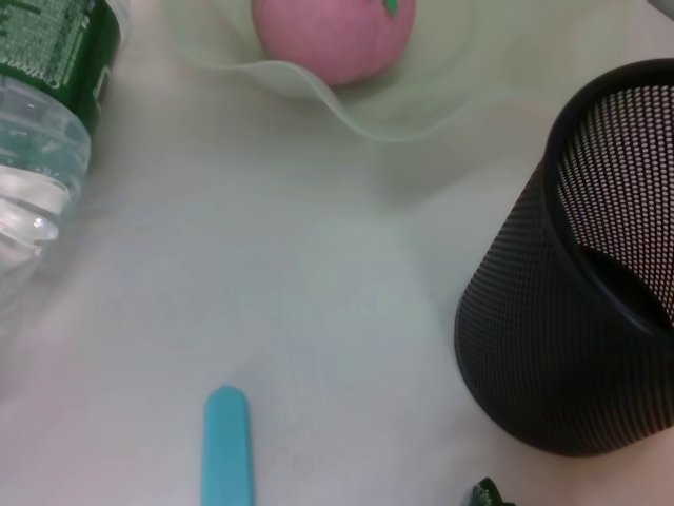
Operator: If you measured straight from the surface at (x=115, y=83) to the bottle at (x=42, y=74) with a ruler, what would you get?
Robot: About 6.8 centimeters, straight-line.
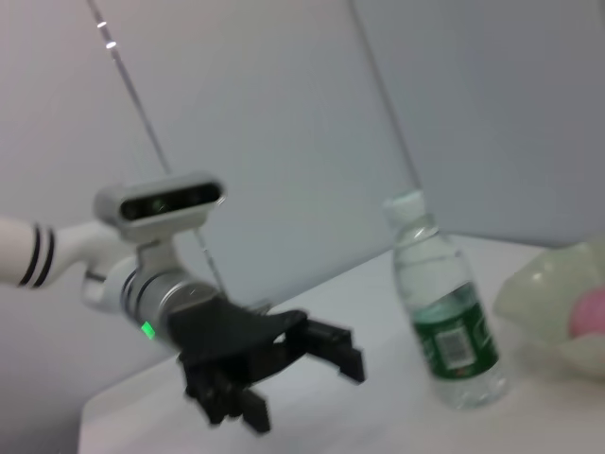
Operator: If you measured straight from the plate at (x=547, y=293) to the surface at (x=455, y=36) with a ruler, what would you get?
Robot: About 34.5 centimeters, straight-line.
